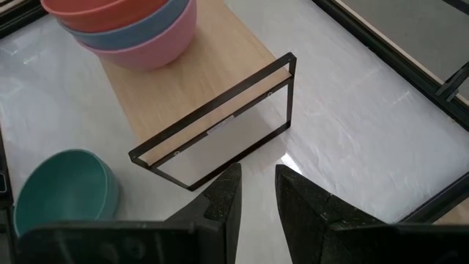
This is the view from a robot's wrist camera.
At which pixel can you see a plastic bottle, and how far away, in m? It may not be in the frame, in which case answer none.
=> none
Does the photo show a teal bowl? Yes or no?
=> Yes.
